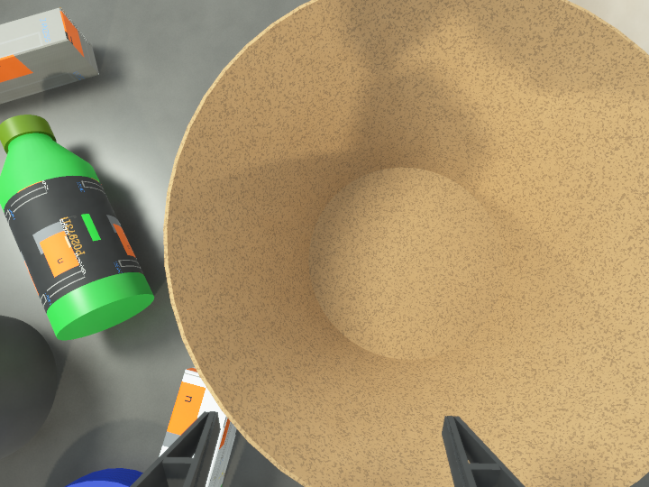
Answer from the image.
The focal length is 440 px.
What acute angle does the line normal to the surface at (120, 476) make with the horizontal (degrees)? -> 0
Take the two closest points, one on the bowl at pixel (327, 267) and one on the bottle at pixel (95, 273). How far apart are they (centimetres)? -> 7.2
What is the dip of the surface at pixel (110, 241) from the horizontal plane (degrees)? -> 61
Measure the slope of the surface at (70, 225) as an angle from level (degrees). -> 26
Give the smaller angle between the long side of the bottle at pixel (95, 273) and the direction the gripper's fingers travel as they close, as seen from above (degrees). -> 60
